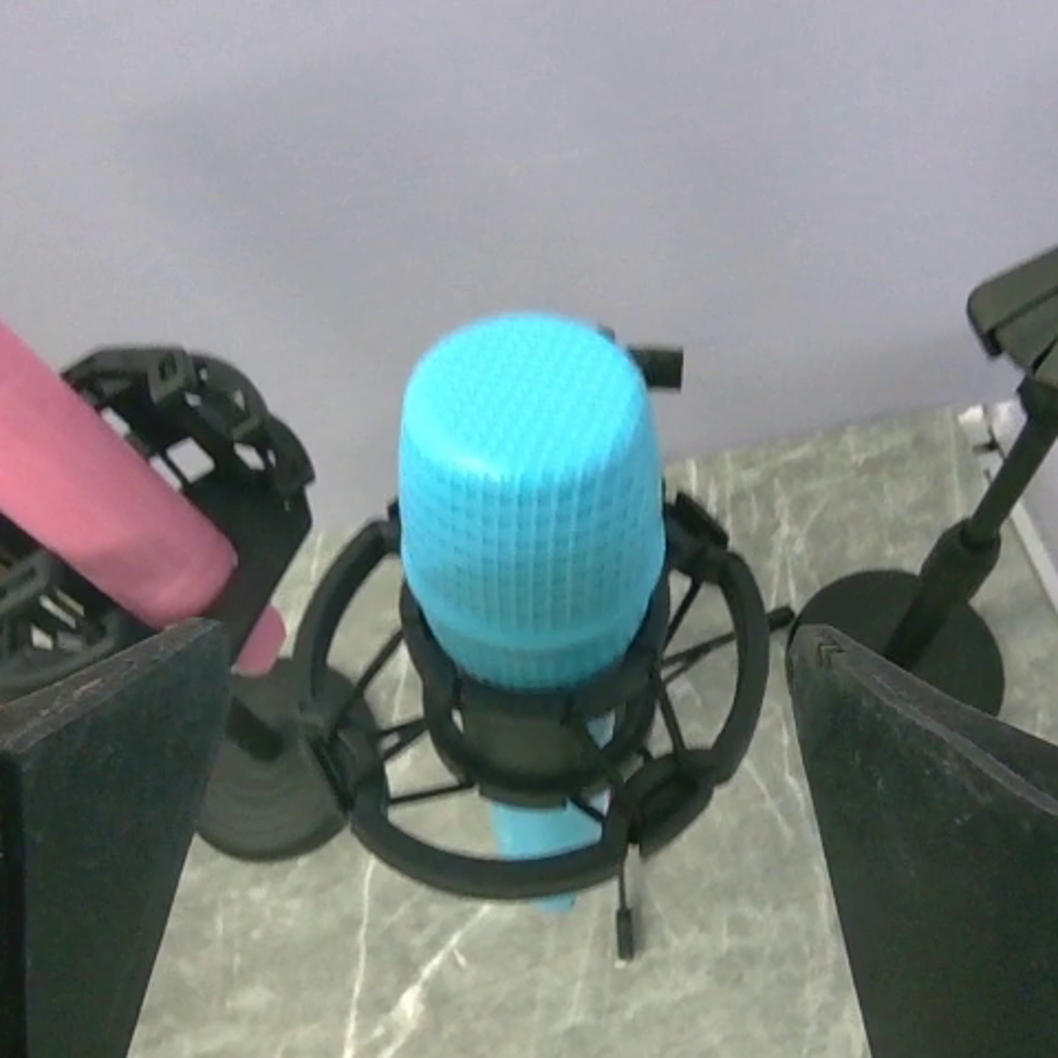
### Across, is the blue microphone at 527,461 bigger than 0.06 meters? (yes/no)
no

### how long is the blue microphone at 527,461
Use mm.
66 millimeters

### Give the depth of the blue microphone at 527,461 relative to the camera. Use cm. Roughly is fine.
14 centimeters

